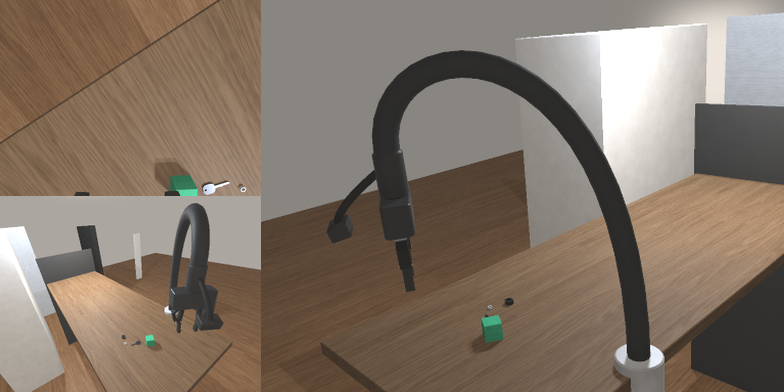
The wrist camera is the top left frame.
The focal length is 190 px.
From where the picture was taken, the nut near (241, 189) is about 35.5 cm away.
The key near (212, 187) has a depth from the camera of 35.4 cm.
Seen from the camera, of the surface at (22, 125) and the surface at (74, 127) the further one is the surface at (22, 125).
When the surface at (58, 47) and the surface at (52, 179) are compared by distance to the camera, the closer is the surface at (52, 179).
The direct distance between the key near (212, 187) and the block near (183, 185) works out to 7.5 cm.
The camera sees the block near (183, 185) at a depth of 32.1 cm.
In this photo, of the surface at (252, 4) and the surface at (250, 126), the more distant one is the surface at (250, 126).
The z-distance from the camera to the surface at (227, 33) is 29.1 cm.
